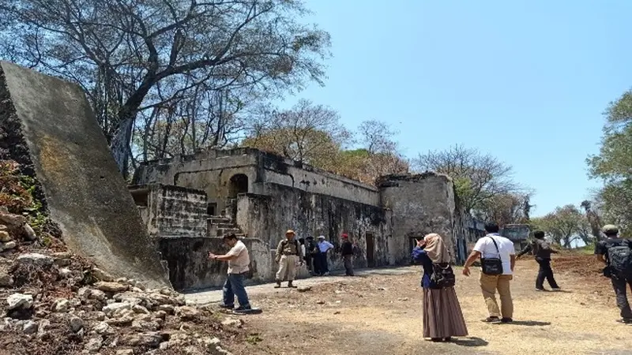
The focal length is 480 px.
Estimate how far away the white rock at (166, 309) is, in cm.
523.4
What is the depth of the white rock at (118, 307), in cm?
462.1
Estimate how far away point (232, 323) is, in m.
5.797
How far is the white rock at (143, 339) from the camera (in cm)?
414.5
